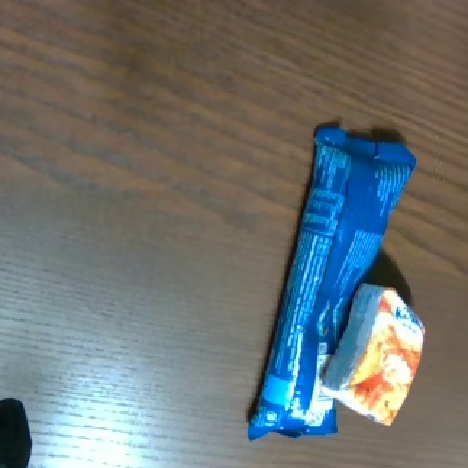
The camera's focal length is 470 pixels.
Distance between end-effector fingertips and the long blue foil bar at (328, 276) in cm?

19.1 centimetres

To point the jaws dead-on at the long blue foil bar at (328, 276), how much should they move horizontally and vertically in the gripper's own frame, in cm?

4.6 centimetres right, then 5.8 centimetres down

